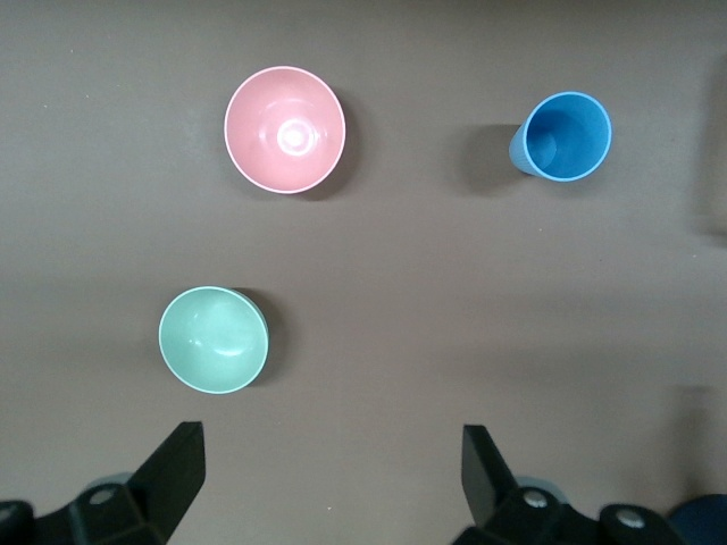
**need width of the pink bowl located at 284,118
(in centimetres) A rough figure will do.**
13 cm

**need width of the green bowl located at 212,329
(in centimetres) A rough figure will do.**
13 cm

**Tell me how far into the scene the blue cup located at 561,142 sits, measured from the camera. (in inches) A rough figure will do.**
Maybe 20 in.

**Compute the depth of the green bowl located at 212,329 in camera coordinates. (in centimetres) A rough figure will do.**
Its depth is about 58 cm.

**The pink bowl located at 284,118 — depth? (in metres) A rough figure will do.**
The pink bowl located at 284,118 sits about 0.52 m away.

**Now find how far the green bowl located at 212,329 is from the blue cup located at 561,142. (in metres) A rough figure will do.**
About 0.49 m.

